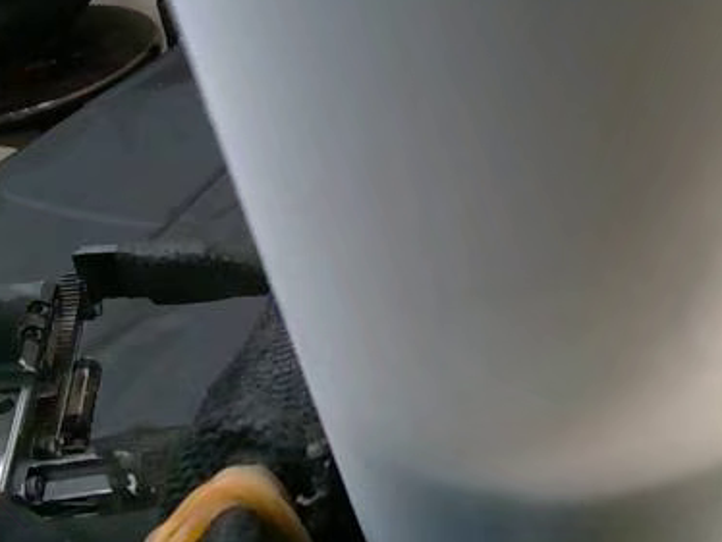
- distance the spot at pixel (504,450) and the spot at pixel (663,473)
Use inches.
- about 0.5 inches
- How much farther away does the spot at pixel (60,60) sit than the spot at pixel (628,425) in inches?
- about 23.6 inches
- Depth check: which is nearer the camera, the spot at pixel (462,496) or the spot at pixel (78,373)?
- the spot at pixel (462,496)
